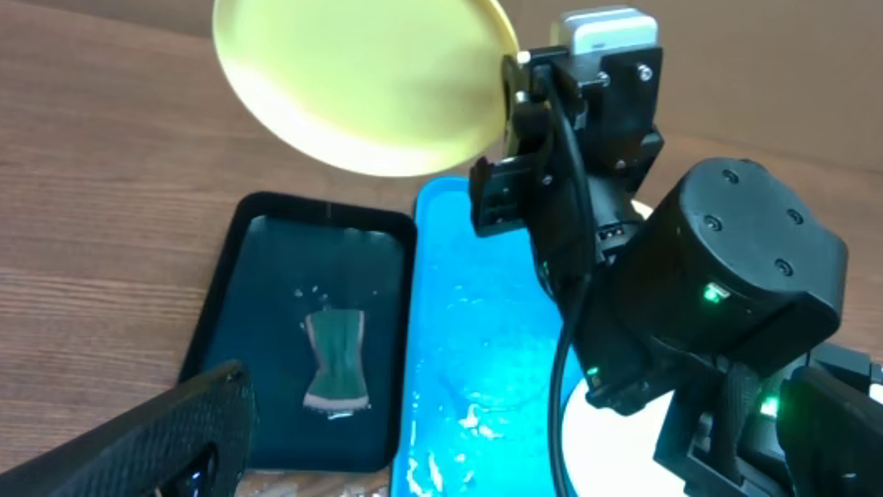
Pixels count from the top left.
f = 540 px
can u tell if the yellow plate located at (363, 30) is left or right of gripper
That's left.
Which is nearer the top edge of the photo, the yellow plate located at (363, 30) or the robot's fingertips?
The yellow plate located at (363, 30) is closer to the top edge than the robot's fingertips.
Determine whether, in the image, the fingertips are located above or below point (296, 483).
The fingertips appear above point (296, 483) in the image.
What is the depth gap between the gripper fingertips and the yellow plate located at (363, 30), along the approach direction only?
It's 26.2 centimetres.
